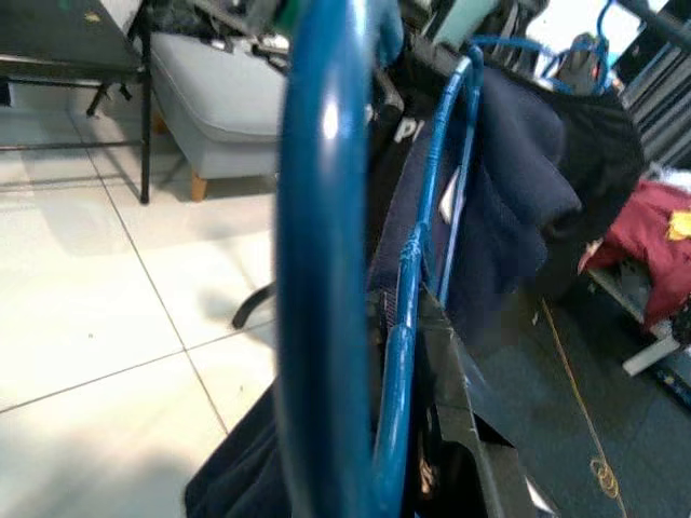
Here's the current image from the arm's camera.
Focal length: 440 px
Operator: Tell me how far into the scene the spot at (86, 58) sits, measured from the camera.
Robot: Roughly 873 millimeters.
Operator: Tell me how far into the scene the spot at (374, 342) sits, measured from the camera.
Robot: Roughly 76 millimeters.
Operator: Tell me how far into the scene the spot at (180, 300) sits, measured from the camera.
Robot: Roughly 1014 millimeters.
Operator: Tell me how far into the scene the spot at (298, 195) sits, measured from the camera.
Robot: Roughly 53 millimeters.
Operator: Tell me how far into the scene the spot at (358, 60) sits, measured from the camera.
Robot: Roughly 71 millimeters.
